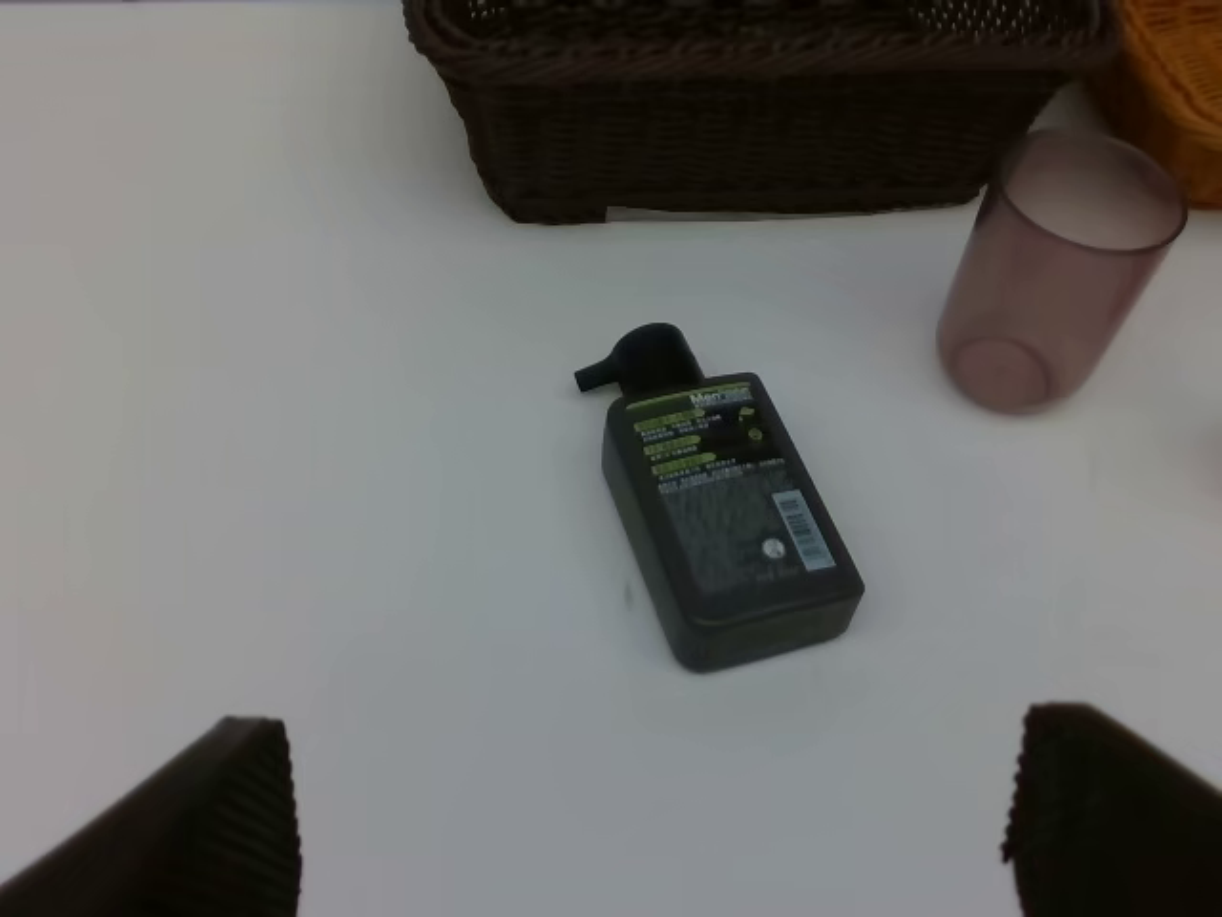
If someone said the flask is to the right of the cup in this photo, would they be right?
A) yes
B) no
B
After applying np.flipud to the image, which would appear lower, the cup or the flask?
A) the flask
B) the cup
B
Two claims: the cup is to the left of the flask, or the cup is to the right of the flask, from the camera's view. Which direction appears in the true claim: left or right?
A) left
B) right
B
